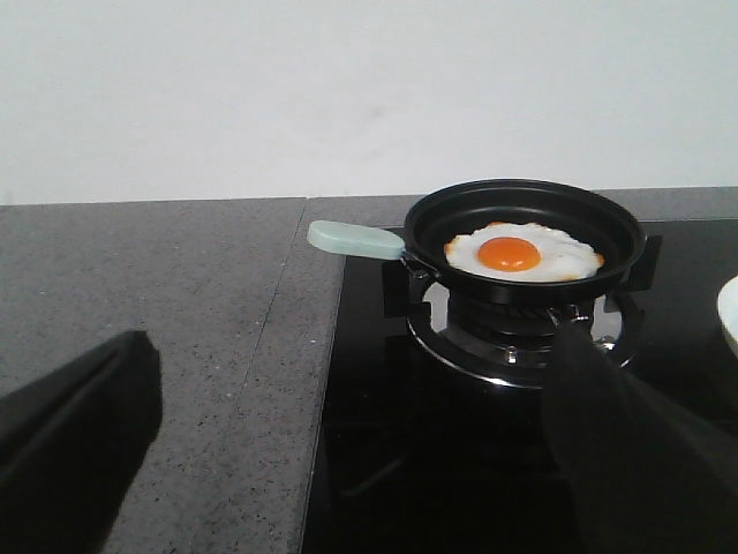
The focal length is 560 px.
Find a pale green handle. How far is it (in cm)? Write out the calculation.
Location: (334, 237)
Endpoints: (308, 233), (404, 247)
Apparent span = sqrt((404 - 308)^2 + (247 - 233)^2) = 97 px
True span ≈ 6.3 cm
Distance from the camera = focal length * true span / apparent span = 560 * 6.3 / 97 = 36.4 cm
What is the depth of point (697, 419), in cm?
7.4
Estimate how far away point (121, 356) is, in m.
0.09
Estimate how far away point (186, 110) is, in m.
0.66
